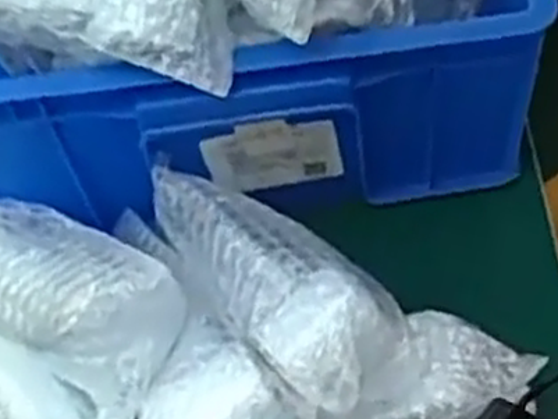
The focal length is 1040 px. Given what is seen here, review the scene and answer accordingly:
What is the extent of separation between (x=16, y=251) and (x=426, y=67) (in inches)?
9.62

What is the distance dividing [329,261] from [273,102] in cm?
9.1

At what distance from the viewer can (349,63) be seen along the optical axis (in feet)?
1.773

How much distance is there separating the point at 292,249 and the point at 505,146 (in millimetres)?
187

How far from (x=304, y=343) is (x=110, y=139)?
18.2cm

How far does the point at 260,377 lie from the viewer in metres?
0.508

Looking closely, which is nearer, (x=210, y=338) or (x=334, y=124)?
(x=210, y=338)

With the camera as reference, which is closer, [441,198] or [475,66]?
[475,66]

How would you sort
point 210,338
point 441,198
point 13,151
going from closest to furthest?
point 210,338
point 13,151
point 441,198

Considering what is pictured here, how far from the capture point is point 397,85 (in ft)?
1.858

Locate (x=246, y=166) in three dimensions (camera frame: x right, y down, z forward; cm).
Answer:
(-1.9, -2.6, 63.9)

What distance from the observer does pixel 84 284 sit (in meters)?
0.522

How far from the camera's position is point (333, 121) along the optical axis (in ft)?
2.008

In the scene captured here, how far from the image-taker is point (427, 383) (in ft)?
1.751

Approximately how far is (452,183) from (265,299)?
7.74 inches

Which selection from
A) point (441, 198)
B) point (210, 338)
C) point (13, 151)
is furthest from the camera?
point (441, 198)

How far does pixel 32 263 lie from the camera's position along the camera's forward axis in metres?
0.558

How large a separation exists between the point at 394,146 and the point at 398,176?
0.037m

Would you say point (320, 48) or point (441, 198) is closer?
point (320, 48)

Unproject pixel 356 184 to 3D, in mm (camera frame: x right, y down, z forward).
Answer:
(50, -16, 664)

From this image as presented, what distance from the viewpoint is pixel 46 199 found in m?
0.629

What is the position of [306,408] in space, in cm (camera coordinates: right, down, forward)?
(1.4, 9.5, 50.3)

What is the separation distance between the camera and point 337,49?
53.7 cm
